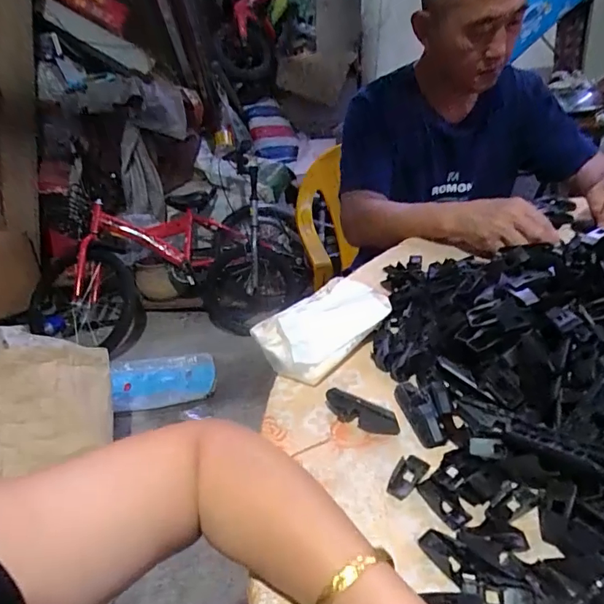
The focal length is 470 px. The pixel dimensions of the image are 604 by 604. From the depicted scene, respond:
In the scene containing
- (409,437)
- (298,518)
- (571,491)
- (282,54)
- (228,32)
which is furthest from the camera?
(282,54)

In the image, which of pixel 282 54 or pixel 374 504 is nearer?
pixel 374 504

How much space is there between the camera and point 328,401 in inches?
17.22

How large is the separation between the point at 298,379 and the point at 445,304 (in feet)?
0.566

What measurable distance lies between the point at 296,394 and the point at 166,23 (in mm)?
1592

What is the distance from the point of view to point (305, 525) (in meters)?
0.283

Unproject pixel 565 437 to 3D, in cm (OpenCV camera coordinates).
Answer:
(18.8, 9.7, 33.4)

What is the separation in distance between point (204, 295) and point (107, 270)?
0.387m

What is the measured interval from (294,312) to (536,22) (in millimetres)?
1813

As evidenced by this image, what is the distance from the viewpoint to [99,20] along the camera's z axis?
1643mm

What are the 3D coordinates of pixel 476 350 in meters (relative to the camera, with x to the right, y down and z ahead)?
(0.156, 0.044, 0.419)

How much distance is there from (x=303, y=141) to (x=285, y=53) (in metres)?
0.515

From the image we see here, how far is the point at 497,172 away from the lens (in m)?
0.977

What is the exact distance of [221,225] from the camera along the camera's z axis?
76.14 inches

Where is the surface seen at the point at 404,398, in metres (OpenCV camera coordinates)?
(0.093, 0.087, 0.423)

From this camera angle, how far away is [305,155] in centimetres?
244.0

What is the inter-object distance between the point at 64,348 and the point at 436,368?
41.66 inches

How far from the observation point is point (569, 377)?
1.241 ft

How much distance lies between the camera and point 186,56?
1.705m

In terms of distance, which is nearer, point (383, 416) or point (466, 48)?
point (383, 416)

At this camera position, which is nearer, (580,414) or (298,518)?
(298,518)

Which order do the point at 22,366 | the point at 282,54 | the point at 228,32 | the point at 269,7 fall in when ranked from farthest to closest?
the point at 282,54 → the point at 269,7 → the point at 228,32 → the point at 22,366

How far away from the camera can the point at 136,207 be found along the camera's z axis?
1.964 meters
